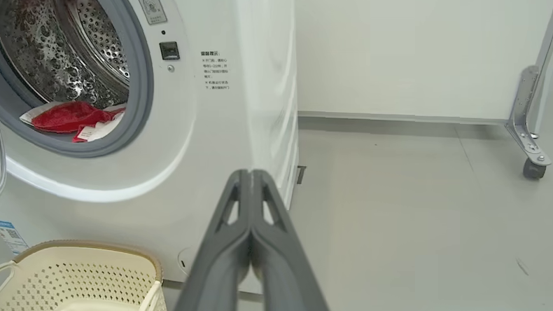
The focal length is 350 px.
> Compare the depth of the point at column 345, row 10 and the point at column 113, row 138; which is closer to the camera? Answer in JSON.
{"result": "point at column 113, row 138"}
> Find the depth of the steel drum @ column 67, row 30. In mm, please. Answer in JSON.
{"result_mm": 689}
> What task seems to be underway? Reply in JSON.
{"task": "loading or unloading a washing machine"}
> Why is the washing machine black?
It isn't black; it's white.
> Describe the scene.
A white front-loading washing machine stands open on the left, with something red and white inside its metal drum. A cream basket with small holes sits below it, and the gripper's grey jaws point in from the bottom. To the right is a pale floor, with a caster wheel on a metal leg near the edge.
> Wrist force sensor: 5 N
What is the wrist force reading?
5 N
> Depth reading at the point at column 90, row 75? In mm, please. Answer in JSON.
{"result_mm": 682}
